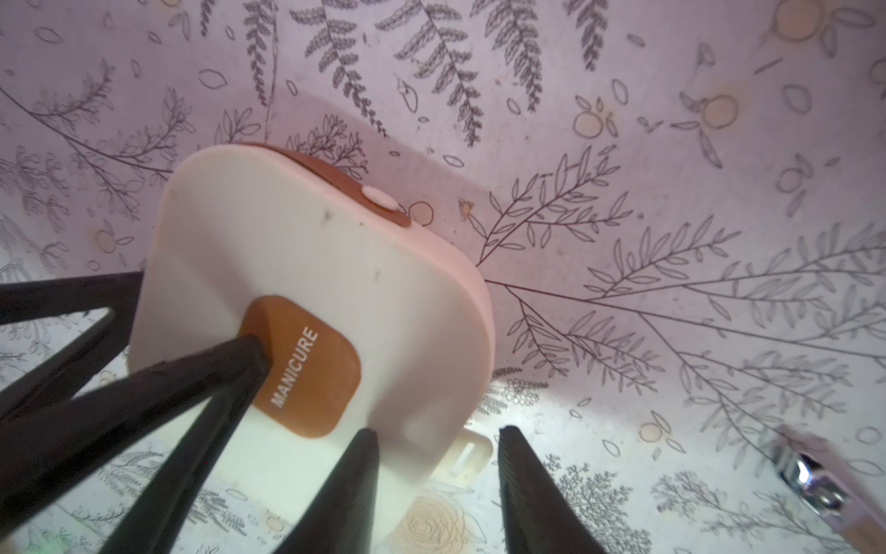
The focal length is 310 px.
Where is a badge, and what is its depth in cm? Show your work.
Location: (307, 378)
Edge pixels: (239, 331), (348, 404)
Apparent size = √((348 − 239)² + (404 − 331)²) = 131 px
Real size ≈ 4.0 cm
Depth = focal length × real size ÷ apparent size = 310 × 4.0 ÷ 131 = 9.5 cm
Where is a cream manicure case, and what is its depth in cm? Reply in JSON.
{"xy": [310, 268], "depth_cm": 8.8}
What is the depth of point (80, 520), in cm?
17.9
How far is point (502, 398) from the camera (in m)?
0.12
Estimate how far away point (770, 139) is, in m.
0.09
